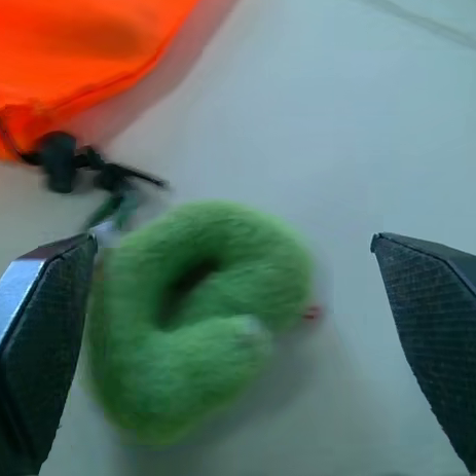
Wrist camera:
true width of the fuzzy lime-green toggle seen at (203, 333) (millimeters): 63
